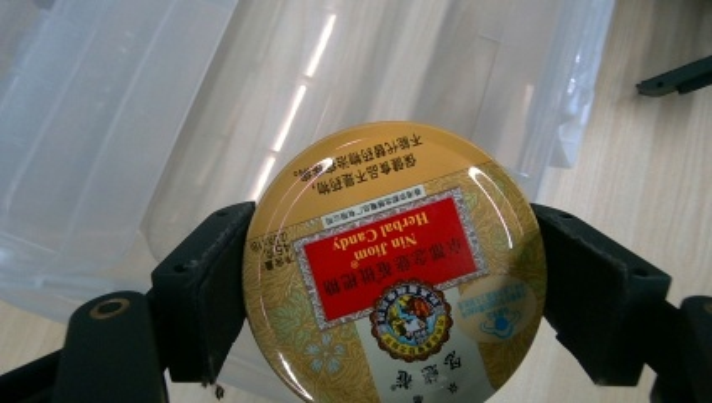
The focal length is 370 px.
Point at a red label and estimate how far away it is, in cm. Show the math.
Pixel: (412, 245)
Opposite edges: (316, 283), (464, 234)
Size in the image = √((464 - 316)² + (283 - 234)²) = 156 px
Real size ≈ 3.4 cm
Depth = focal length · real size / size in the image = 370 · 3.4 / 156 = 8.1 cm
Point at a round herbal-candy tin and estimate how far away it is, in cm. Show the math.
Pixel: (393, 277)
Opposite edges: (244, 260), (544, 264)
Size in the image = √((544 - 244)² + (264 - 260)²) = 300 px
Real size ≈ 6.7 cm
Depth = focal length · real size / size in the image = 370 · 6.7 / 300 = 8.3 cm
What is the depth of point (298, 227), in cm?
8.0
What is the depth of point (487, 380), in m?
0.079
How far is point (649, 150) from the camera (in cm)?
23.9
